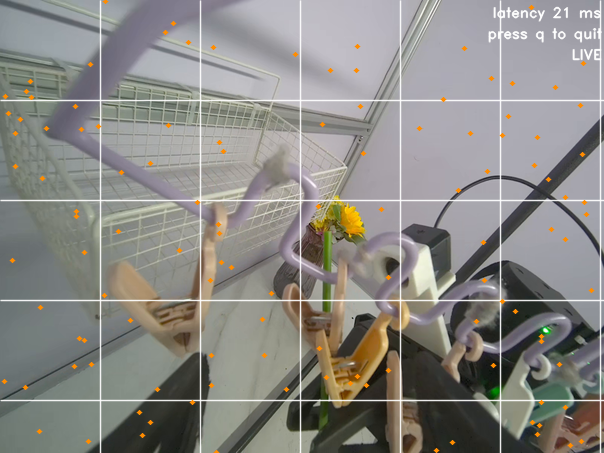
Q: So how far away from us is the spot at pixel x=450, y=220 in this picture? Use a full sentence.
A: The spot at pixel x=450, y=220 appears at a camera distance of 66.4 centimeters.
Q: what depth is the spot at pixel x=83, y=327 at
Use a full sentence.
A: The depth at the spot at pixel x=83, y=327 is 39.1 centimeters.
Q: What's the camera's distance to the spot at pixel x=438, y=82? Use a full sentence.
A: From where the picture was taken, the spot at pixel x=438, y=82 is about 60.8 centimeters away.
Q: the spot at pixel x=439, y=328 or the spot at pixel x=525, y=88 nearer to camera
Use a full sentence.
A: In this photo, of the spot at pixel x=439, y=328 and the spot at pixel x=525, y=88, the one closer to the camera is the spot at pixel x=439, y=328.
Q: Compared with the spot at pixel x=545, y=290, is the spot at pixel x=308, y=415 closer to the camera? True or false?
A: true
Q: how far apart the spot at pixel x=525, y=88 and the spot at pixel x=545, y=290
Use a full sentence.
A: As the crow flies, the spot at pixel x=525, y=88 to the spot at pixel x=545, y=290 is 54.1 centimeters.
